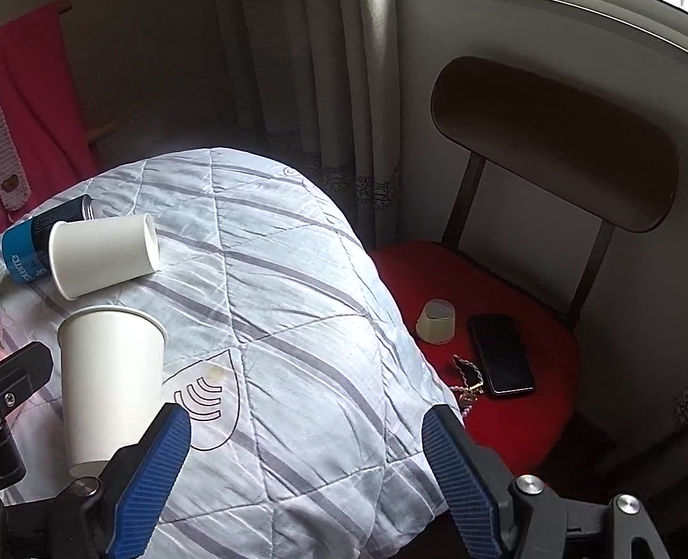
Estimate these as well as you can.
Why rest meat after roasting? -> Resting helps the meat keep its juices when it is cut.
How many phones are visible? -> There is one phone visible.
How far does the point at (313, 192) lie from the point of view of this shot, in m? Leave out the unit. -> 0.389
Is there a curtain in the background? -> Yes, a curtain hangs behind the table.
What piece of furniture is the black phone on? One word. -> Chair
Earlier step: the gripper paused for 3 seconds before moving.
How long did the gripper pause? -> The gripper paused for 3 seconds.
